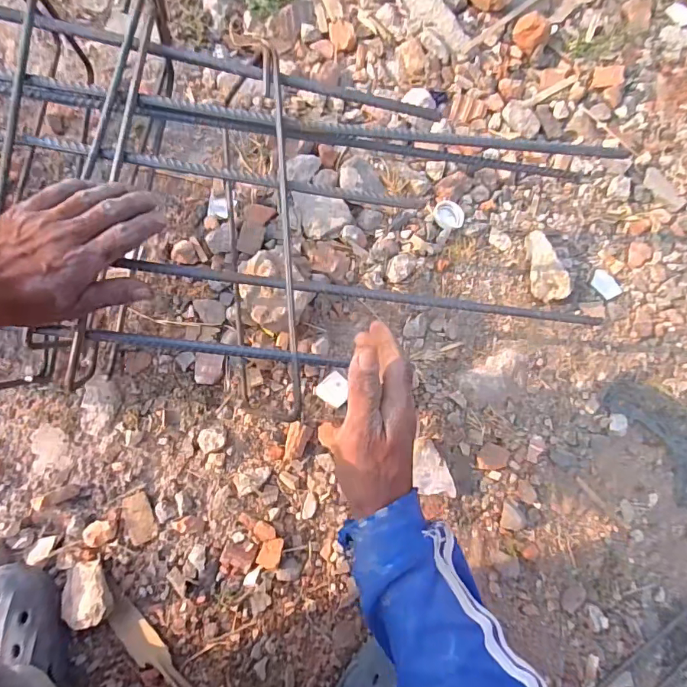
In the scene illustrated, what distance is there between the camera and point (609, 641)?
0.533 meters

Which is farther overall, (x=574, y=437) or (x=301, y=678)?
(x=574, y=437)

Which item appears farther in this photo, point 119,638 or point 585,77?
point 585,77

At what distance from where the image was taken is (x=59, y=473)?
19.67 inches

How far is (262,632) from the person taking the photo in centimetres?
48.8

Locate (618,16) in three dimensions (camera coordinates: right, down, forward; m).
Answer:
(0.405, -0.483, 0.668)

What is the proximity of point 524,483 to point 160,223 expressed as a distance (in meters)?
0.492

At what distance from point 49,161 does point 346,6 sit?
0.454 metres

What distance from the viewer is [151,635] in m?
0.473

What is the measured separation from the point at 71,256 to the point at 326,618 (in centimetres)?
43.2

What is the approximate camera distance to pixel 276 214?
58.6 cm

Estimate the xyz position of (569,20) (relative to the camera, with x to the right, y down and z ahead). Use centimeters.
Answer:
(33.0, -47.2, 66.2)

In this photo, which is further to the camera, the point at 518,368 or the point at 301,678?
the point at 518,368

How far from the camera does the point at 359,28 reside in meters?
0.640

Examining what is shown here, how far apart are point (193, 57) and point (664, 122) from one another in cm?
64.9

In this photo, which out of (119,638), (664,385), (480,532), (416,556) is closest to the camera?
(416,556)

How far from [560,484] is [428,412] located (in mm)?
187

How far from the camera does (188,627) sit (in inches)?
18.83

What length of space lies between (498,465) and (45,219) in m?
0.526

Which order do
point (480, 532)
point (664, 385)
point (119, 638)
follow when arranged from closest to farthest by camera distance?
point (119, 638), point (480, 532), point (664, 385)

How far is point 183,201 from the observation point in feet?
1.895

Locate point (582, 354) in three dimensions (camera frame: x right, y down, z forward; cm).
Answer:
(31.2, 1.3, 60.4)

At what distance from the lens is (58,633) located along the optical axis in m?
0.447
